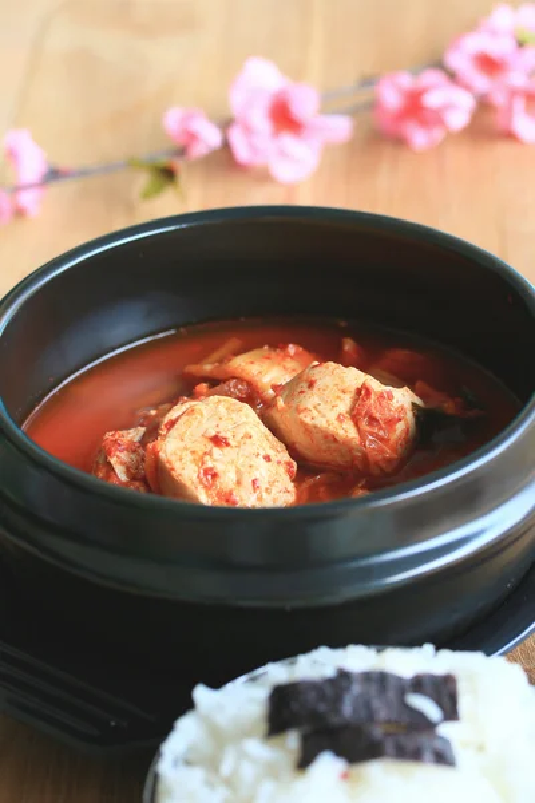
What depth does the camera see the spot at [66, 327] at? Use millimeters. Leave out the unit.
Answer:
469
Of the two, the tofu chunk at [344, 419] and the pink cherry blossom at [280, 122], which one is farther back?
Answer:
pink cherry blossom
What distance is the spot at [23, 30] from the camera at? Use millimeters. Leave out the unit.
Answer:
729
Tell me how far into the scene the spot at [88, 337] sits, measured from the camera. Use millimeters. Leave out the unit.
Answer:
479
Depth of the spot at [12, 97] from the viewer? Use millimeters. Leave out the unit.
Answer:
680
